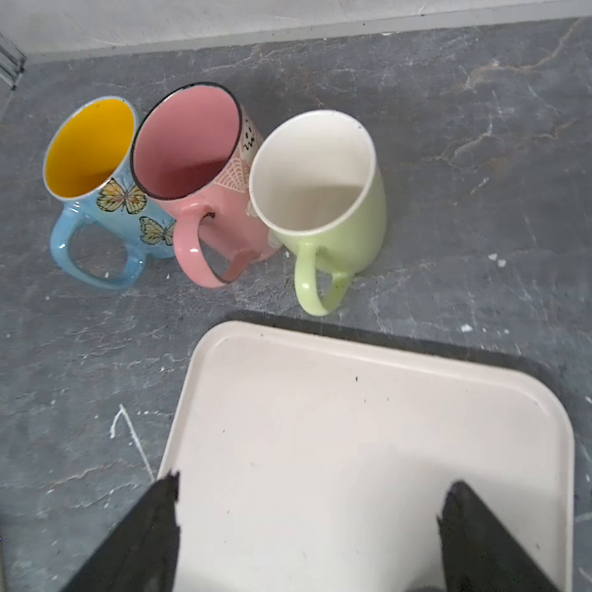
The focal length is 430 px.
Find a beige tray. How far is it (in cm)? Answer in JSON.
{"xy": [326, 436], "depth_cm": 30.6}
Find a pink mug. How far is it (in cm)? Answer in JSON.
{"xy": [198, 139], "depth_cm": 33.3}
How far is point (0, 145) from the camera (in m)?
0.56
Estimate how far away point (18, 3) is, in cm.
55.8
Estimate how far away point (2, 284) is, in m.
0.47
